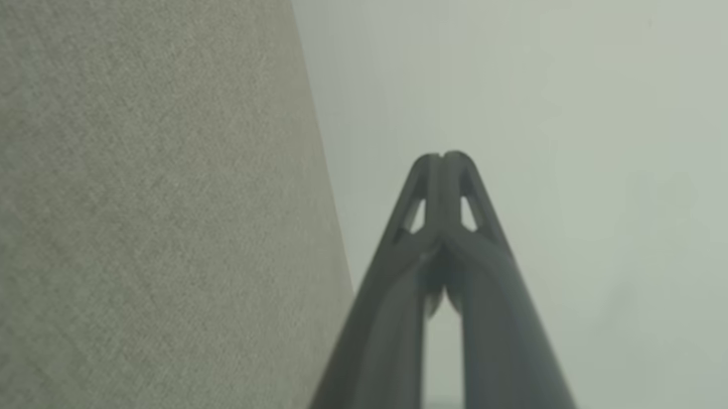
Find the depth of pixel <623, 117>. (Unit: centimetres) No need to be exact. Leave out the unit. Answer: 62
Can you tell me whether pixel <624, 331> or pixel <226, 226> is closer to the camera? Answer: pixel <226, 226>
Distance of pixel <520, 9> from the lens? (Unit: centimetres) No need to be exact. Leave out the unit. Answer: 55
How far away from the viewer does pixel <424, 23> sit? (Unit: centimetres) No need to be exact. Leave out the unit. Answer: 58
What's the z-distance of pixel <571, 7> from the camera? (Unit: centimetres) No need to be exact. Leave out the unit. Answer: 53
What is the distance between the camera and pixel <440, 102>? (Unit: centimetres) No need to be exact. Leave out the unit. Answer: 66
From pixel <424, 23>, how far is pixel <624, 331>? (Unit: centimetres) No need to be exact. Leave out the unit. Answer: 73
